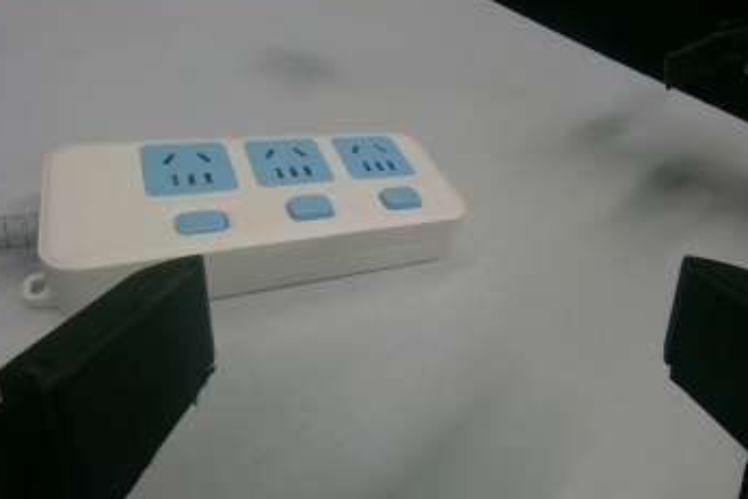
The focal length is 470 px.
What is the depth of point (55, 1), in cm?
32.8
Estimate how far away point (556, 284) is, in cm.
24.1
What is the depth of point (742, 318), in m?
0.070
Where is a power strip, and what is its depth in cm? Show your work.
Position in the image: (299, 210)
Edges: (38, 230), (464, 209)
Size in the image = √((464 − 38)² + (230 − 209)²) = 427 px
True size ≈ 16.3 cm
Distance from the camera = focal length × true size ÷ size in the image = 470 × 16.3 ÷ 427 = 17.9 cm
